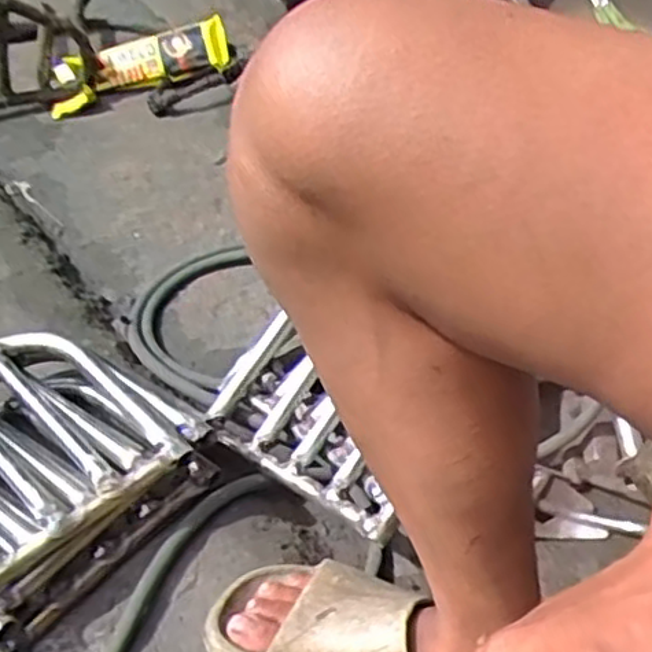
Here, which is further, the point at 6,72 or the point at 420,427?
the point at 6,72

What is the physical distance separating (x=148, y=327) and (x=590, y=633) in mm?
873

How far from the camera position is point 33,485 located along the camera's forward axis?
2.371ft

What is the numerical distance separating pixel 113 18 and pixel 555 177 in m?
1.447

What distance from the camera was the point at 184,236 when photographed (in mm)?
1173

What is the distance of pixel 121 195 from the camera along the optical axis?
4.104 feet

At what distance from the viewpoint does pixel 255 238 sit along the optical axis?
387mm

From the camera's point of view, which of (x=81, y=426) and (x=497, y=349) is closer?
(x=497, y=349)

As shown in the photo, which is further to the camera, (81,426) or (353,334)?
(81,426)

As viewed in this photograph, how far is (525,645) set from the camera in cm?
21.1

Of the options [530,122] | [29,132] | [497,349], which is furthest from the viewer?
[29,132]

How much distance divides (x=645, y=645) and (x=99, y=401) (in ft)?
2.461

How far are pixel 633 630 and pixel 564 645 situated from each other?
0.75 inches

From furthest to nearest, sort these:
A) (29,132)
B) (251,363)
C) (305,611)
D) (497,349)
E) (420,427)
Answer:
(29,132), (251,363), (305,611), (420,427), (497,349)

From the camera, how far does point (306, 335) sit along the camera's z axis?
420 millimetres

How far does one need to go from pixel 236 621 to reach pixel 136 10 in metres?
1.254

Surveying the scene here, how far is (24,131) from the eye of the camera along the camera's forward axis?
54.72 inches

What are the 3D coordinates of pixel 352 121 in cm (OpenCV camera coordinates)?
(1.0, -7.4, 31.7)

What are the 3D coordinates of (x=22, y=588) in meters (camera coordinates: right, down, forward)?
(-0.242, 0.211, 0.676)

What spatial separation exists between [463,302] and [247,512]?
499mm

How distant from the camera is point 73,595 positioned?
0.717m

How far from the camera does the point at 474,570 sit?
508 mm

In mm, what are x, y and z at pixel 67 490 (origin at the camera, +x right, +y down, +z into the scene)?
(-225, 146, 747)
